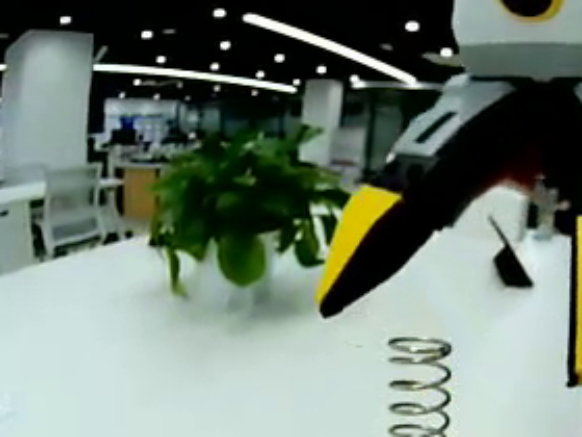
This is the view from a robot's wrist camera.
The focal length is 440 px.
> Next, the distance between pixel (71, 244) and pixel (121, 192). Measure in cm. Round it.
~176 cm.
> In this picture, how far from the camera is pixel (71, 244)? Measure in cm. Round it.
~276 cm.
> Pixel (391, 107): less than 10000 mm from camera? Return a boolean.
True
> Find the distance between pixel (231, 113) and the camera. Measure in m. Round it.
~6.36 m.
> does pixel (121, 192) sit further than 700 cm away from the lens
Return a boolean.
False
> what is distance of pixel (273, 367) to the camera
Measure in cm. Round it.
~54 cm.
